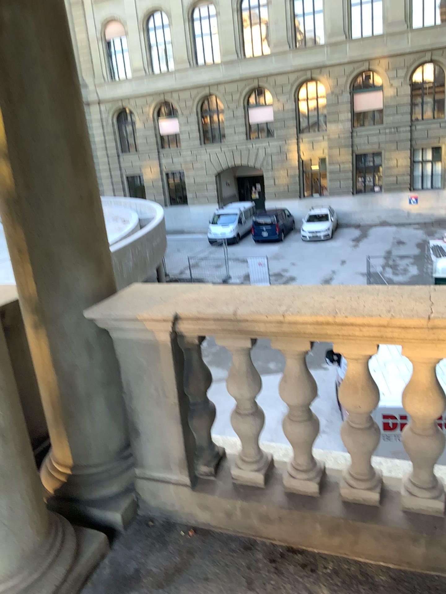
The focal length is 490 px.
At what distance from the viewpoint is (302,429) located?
191 cm

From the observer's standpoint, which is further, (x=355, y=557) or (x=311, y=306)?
(x=355, y=557)

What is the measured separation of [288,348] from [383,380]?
35 centimetres

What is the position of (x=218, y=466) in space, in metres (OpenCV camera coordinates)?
(-0.02, 0.77, 2.15)

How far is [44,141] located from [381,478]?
1827 millimetres

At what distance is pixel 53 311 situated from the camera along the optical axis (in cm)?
204

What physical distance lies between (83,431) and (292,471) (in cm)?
93

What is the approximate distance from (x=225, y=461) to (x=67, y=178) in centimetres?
136

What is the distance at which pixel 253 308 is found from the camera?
5.86 feet

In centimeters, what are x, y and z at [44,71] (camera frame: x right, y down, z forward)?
(-66, -81, 182)

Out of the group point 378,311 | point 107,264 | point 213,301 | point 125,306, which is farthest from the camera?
point 107,264

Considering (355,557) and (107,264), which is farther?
(107,264)

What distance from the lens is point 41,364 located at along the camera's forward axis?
86.8 inches

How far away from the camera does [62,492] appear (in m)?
2.21

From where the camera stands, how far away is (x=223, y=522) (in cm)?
208

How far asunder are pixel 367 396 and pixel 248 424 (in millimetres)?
502

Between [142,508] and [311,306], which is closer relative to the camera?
[311,306]

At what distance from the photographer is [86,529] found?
2.06 m

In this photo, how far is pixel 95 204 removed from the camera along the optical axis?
2078 mm

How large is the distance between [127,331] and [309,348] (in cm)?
71

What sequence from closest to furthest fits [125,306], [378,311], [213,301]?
[378,311] → [213,301] → [125,306]

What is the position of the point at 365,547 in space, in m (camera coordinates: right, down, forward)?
(0.54, 0.97, 1.86)

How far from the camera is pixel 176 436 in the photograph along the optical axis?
2.07 metres
